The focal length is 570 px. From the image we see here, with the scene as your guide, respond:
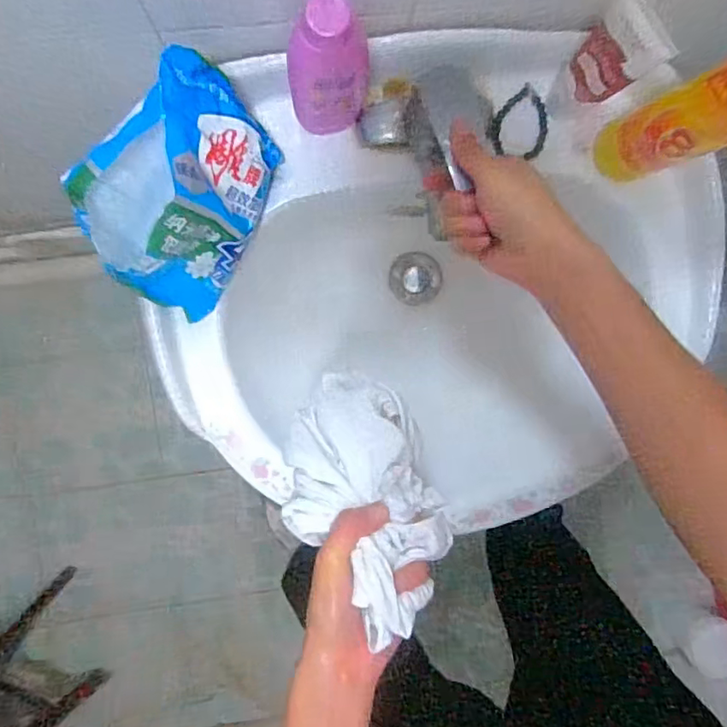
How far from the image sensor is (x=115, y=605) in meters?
1.37

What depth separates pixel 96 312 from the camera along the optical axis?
1293 mm

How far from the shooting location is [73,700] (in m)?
1.28

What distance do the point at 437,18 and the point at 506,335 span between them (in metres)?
0.48

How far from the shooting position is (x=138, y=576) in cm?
140.0

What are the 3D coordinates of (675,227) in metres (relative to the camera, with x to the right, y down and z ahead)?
(0.303, -0.132, 0.554)

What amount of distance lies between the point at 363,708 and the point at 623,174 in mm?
487

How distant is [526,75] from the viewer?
531 millimetres

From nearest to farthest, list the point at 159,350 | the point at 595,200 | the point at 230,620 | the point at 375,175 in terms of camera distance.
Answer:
the point at 159,350
the point at 595,200
the point at 375,175
the point at 230,620

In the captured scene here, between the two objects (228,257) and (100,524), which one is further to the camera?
(100,524)

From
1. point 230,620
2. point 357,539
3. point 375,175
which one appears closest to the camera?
point 357,539

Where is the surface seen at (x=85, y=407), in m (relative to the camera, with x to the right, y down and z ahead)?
(-0.641, 0.102, 1.317)

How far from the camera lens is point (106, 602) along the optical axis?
1.36 meters

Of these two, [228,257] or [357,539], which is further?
[228,257]

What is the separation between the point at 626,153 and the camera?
1.634 feet

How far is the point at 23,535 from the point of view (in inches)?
49.55

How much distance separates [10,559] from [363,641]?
1.16 metres

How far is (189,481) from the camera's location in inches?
57.49

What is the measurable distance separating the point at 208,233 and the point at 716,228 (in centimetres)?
46.8

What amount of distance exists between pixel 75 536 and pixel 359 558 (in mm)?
1168

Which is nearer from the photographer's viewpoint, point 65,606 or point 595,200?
point 595,200

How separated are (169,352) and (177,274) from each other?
0.08m

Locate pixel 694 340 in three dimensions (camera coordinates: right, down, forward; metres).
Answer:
(0.332, -0.023, 0.572)
